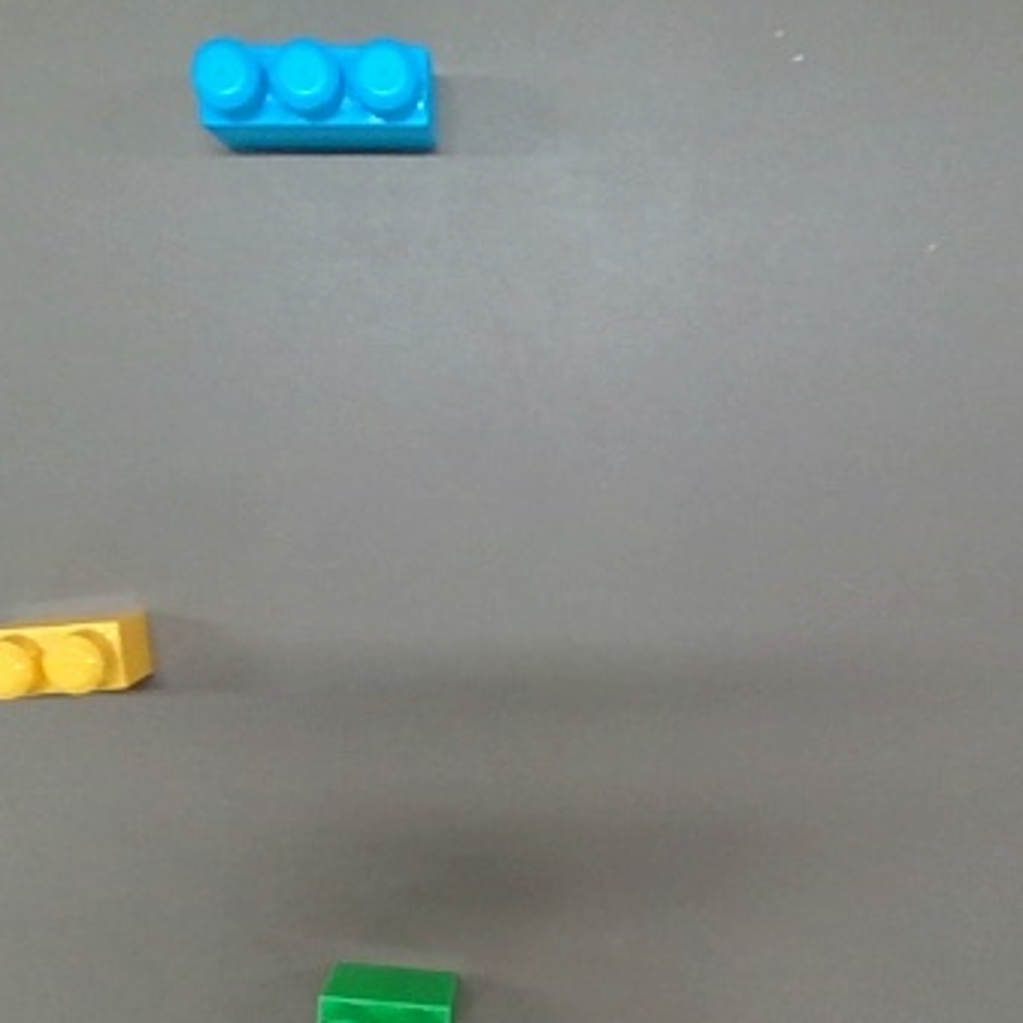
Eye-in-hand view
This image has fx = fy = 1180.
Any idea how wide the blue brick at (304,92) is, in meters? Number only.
0.045
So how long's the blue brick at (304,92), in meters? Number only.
0.094
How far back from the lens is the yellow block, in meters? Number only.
0.511
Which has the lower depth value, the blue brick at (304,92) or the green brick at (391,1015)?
blue brick
